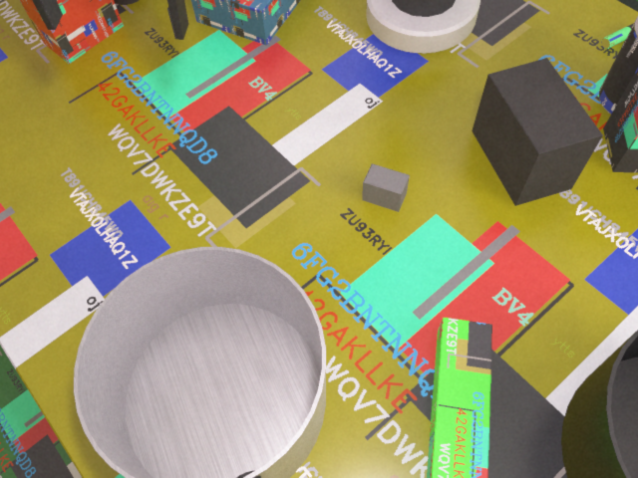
Prompt: What's the range from the camera to the spot at pixel (221, 108) (cm)?
Response: About 75 centimeters

Prompt: For the log: distance between the battery at (616, 37) and the pot at (203, 369) (cm)?
Response: About 63 centimeters

Prompt: Depth reading at the spot at pixel (417, 358) (cm)?
Response: About 59 centimeters

Prompt: What's the z-distance of the battery at (616, 37) from the camera (cm)?
Response: About 76 centimeters

Prompt: Distance of the box at (533, 130) from the lens (cm)?
Response: About 60 centimeters

Prompt: Which is nearer to the camera, would you say: the spot at pixel (509, 176) or the spot at pixel (309, 404)?
Response: The spot at pixel (309, 404)

